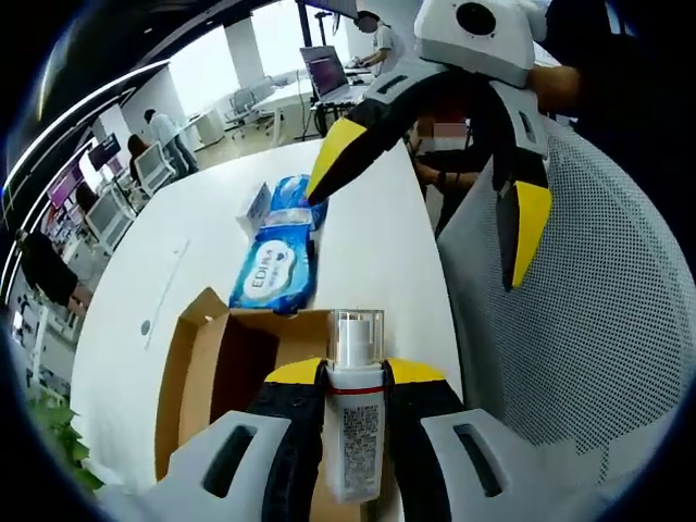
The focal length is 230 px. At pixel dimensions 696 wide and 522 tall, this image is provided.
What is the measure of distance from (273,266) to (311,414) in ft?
0.993

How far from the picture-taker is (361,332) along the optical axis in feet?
0.352

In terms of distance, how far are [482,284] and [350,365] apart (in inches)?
9.53

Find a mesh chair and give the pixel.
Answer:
(576, 326)

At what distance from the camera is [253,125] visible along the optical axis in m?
3.628

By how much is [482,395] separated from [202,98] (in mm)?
5984

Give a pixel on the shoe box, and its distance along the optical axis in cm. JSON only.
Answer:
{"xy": [218, 370], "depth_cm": 19.3}

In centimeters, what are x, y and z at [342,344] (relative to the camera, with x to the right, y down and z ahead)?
(-0.7, 4.1, 10.6)

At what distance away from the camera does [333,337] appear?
0.365 feet

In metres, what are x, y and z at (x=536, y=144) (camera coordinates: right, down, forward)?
(0.094, -0.060, 0.080)

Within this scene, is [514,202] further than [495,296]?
No

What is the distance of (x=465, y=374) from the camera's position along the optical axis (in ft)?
0.890

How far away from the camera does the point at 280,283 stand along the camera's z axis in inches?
12.68

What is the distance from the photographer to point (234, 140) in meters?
3.474

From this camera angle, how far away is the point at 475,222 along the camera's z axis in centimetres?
28.2

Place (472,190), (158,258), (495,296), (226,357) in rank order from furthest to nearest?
(158,258)
(472,190)
(495,296)
(226,357)

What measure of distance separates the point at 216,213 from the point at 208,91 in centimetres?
526.5

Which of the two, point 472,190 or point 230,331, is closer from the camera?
point 230,331

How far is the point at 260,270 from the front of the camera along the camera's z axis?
339 millimetres

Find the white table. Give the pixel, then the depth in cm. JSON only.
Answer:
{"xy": [370, 249], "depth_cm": 38.3}
